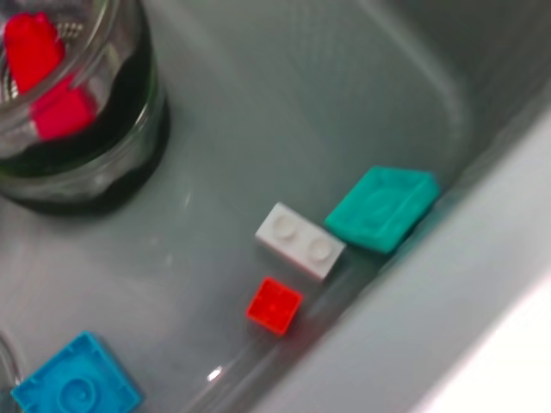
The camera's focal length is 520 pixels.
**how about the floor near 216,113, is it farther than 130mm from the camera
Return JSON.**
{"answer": true}

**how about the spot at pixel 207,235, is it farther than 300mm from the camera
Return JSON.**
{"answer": false}

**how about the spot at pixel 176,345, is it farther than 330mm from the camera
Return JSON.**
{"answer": false}

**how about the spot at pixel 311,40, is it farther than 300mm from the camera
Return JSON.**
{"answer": false}

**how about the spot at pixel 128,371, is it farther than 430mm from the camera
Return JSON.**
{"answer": false}

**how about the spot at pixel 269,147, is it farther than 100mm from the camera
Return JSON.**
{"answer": true}

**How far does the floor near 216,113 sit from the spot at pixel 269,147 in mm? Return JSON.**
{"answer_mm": 28}

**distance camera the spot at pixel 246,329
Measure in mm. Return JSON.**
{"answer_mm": 202}

